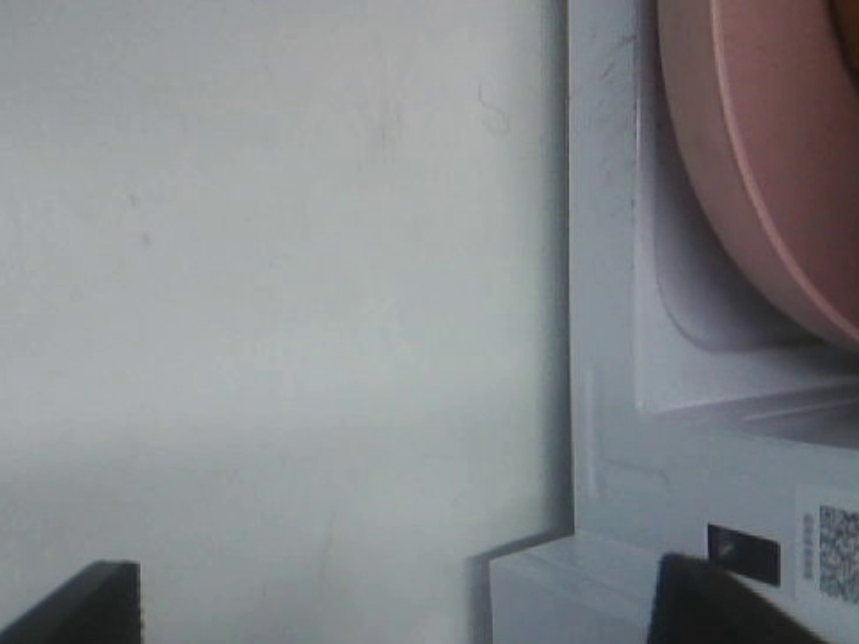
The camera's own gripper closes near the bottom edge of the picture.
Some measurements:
would 10 cm of forward travel leave the gripper short of the pink round plate at (x=833, y=200)
Format: JSON
Answer:
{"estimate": true}
Align with the pink round plate at (x=833, y=200): left or right? Format: JSON
Answer:
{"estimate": "right"}
